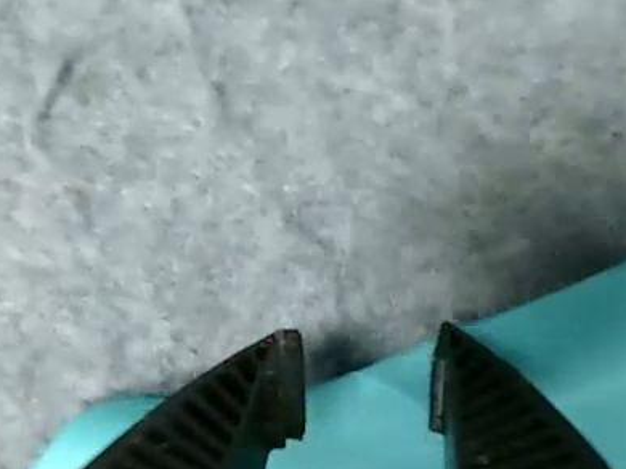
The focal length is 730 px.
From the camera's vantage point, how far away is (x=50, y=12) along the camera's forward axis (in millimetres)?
132

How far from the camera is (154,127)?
5.45 inches

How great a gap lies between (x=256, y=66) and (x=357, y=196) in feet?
0.100

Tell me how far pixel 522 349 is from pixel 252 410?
0.053 metres

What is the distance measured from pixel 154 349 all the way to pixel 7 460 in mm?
57

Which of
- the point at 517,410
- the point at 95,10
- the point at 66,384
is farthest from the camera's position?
the point at 66,384

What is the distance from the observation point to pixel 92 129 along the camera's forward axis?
0.460 feet

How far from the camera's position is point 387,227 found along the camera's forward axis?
0.460ft

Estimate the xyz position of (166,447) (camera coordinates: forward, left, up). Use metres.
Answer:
(0.101, 0.020, -0.029)

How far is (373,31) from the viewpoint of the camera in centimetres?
12.4

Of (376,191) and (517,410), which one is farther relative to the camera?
(376,191)

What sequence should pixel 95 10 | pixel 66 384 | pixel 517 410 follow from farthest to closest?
pixel 66 384
pixel 95 10
pixel 517 410

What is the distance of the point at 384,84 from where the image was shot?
0.128m

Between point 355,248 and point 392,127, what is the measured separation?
0.026m

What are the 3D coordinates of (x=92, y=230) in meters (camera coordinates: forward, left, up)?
(0.149, 0.045, 0.001)

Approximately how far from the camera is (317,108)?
5.20 inches

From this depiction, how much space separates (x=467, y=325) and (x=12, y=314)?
0.319 feet

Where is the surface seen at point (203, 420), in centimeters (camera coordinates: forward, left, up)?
(11.0, 1.6, -2.8)

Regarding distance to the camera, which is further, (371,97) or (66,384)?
(66,384)

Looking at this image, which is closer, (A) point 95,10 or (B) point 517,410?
(B) point 517,410

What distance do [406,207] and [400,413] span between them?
1.65 inches

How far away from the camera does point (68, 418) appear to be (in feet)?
0.570

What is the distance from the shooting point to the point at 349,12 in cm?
12.4
